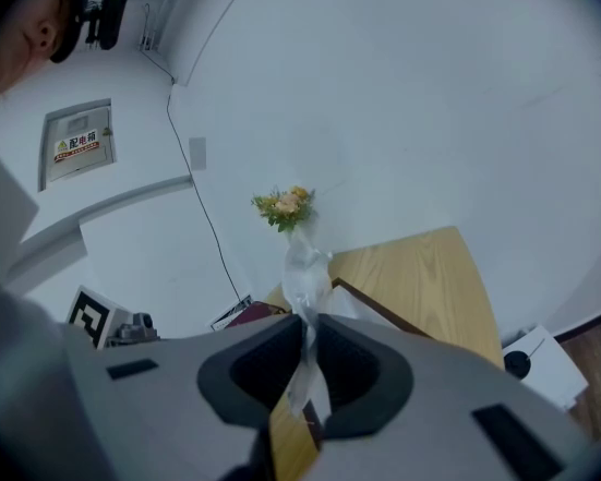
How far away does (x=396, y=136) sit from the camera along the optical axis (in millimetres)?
345

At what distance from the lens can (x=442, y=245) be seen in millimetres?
323

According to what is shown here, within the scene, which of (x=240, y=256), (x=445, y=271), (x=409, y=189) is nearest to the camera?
(x=445, y=271)

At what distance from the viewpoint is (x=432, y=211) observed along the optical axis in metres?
0.370

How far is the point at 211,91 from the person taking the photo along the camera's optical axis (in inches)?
24.87

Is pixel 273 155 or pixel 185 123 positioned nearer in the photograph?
pixel 273 155

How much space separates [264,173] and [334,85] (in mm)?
421

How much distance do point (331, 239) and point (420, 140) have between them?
424mm

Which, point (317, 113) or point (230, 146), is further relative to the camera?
point (230, 146)

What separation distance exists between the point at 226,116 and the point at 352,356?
95.7cm

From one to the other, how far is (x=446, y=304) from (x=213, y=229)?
1077mm

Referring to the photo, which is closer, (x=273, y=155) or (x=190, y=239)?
(x=273, y=155)

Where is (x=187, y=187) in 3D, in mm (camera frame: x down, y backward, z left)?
(-318, -862, 692)

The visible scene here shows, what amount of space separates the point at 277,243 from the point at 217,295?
49.4 centimetres

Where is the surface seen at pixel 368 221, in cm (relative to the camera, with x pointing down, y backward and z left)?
(-5.8, -49.7, -21.5)

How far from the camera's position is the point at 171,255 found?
758 mm

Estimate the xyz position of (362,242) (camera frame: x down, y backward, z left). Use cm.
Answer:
(0.8, -53.9, -21.1)

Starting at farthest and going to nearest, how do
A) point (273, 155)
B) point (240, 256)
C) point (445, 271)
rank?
point (240, 256), point (273, 155), point (445, 271)

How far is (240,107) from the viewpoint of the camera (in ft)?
1.891

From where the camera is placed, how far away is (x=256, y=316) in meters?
0.397

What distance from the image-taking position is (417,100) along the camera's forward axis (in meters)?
0.272

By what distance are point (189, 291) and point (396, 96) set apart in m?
1.170

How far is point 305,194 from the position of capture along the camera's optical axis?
0.567 m
